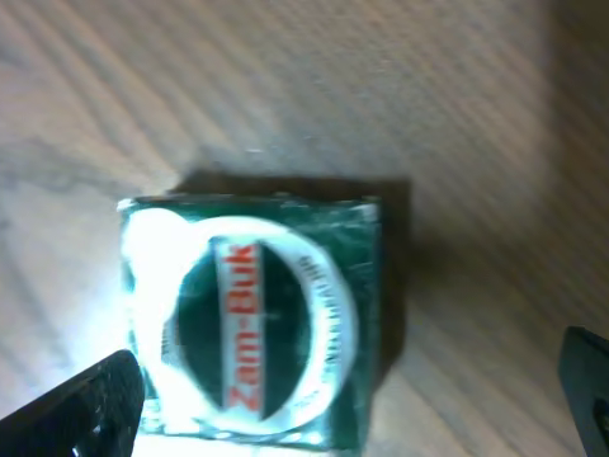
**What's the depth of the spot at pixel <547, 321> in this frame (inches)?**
Depth: 4.3 in.

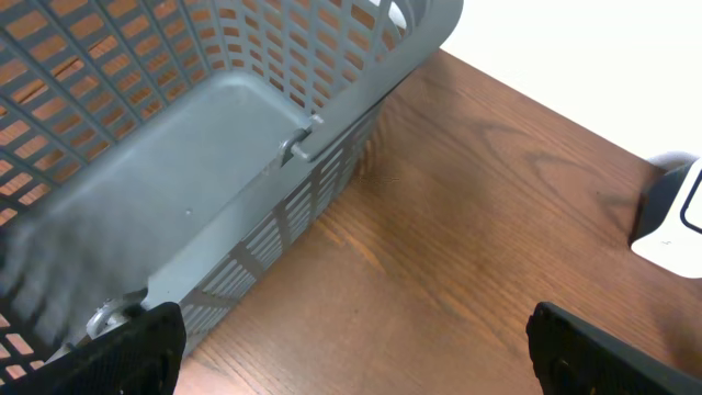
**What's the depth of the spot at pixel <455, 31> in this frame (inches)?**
Depth: 21.0 in.

